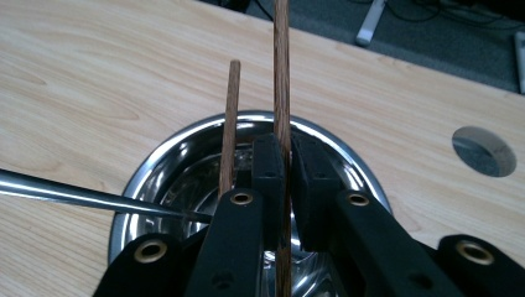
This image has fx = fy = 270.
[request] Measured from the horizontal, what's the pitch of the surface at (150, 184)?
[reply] 51 degrees
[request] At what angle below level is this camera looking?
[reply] 58 degrees
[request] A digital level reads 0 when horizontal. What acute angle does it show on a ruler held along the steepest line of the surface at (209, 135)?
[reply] 57 degrees
